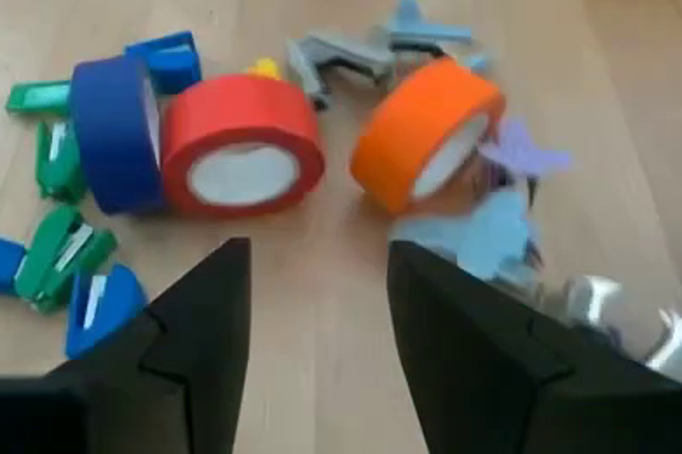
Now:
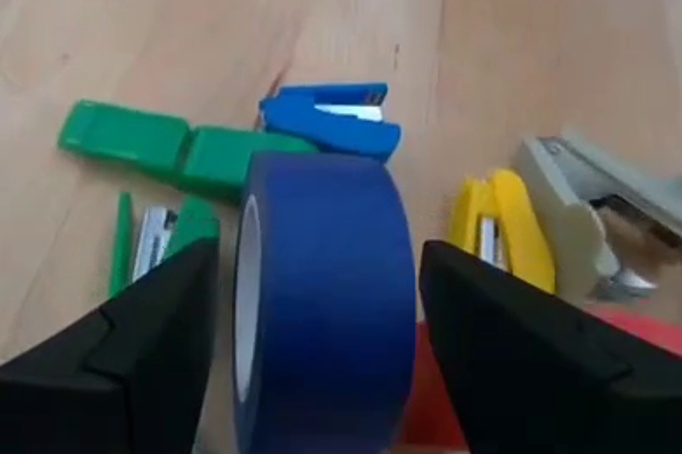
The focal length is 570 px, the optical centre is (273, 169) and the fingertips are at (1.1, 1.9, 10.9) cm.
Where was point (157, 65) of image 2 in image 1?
[62, 56]
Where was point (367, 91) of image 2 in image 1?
[180, 38]
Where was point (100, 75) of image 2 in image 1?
[27, 71]
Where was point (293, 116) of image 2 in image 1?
[134, 59]
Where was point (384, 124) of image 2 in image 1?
[187, 51]
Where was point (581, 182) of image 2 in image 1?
[316, 55]
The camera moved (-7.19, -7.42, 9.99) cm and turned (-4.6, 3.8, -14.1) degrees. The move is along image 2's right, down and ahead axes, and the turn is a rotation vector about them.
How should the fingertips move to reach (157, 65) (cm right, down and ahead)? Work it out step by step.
Same point in image 1: (62, 56)
Lens distortion: small
With the camera's turn undone = (62, 56) rotated by (4.6, -3.8, 14.1) degrees = (54, -51)
Disparity in y = -51 - 65 = -116 px
Pixels from centre = -51 - 169 = -220 px
Depth = (focal length * move down - pixels from centre * move ahead) / disparity = (570 * (-7.42) - (-220) * 9.99) / (-116) = (-4229.4 - (-2197.8)) / (-116) = -2031.6 / (-116) = 17.5 cm
Right of the camera = (x - centre x) * depth / focal length = (157 - 273) * 17.5 / 570 = -3.6 cm
Down from the camera = (y - centre y) * depth / focal length = (65 - 169) * 17.5 / 570 = -3.2 cm
From the fingertips = (right, down, depth) - fingertips = (-3.6, -3.2, 17.5) - (1.1, 1.9, 10.9) = (-4.7, -5.1, 6.6) cm
If I closed now, would that point be between the fingertips? no
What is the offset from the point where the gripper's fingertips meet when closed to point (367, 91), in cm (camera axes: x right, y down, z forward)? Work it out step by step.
Same point in image 1: (180, 38)
Lens distortion: small
With the camera's turn undone = (180, 38) rotated by (4.6, -3.8, 14.1) degrees = (180, -37)
Disparity in x = 180 - 367 = -187 px
Pixels from centre = 180 - 273 = -93 px
Depth = (focal length * move right - pixels from centre * move ahead) / disparity = (570 * (-7.19) - (-93) * 9.99) / (-187) = (-4098.3 - (-929.07)) / (-187) = -3169.23 / (-187) = 16.9 cm
Right of the camera = (x - centre x) * depth / focal length = (367 - 273) * 16.9 / 570 = 2.8 cm
Down from the camera = (y - centre y) * depth / focal length = (91 - 169) * 16.9 / 570 = -2.3 cm
From the fingertips = (right, down, depth) - fingertips = (2.8, -2.3, 16.9) - (1.1, 1.9, 10.9) = (1.7, -4.2, 6.0) cm
If I closed now, would that point be between the fingertips? no
